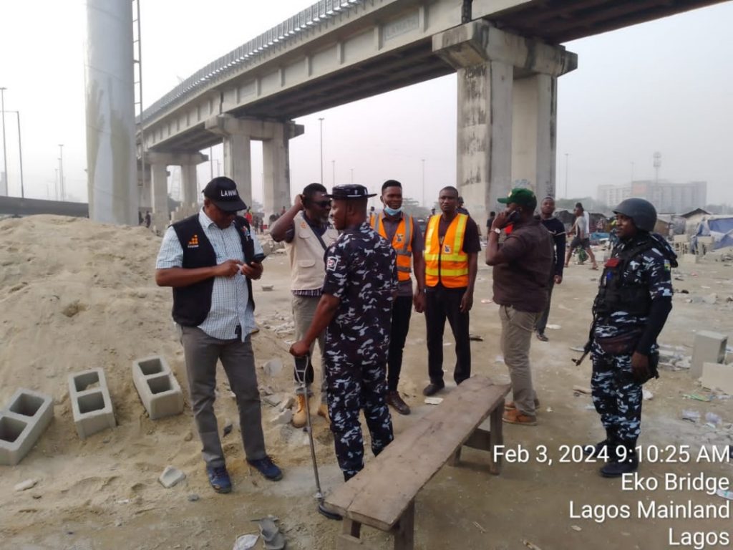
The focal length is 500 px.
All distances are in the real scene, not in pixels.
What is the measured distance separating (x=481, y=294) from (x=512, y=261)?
637cm

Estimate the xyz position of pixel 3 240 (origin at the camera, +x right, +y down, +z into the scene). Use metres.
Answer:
(-4.28, -0.41, 5.94)

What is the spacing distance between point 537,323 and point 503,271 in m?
3.01

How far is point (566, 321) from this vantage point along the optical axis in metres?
8.02

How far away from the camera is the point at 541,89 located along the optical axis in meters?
18.9

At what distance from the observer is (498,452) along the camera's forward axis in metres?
3.48

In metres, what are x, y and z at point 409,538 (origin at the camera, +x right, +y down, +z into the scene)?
(0.20, 1.25, 2.39)

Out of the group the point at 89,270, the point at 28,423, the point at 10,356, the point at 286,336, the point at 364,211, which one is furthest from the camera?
the point at 286,336

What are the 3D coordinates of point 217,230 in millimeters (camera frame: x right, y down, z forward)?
(-953, -286, 3213)

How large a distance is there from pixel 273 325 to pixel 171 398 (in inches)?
148

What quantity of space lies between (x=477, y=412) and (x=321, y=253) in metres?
1.76

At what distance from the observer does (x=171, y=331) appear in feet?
16.1

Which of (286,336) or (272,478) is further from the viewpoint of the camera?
(286,336)

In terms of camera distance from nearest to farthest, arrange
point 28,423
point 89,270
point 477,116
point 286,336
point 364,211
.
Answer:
point 364,211 → point 28,423 → point 89,270 → point 286,336 → point 477,116

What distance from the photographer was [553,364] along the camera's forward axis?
19.2 ft

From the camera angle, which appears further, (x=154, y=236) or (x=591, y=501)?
(x=154, y=236)

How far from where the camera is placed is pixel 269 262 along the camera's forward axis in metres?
16.5

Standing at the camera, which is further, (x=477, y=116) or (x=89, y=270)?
(x=477, y=116)

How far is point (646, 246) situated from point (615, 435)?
4.28ft

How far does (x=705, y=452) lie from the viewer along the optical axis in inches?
145

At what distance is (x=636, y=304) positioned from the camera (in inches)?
128

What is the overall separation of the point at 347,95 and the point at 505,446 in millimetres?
25406

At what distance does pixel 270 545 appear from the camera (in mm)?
2664
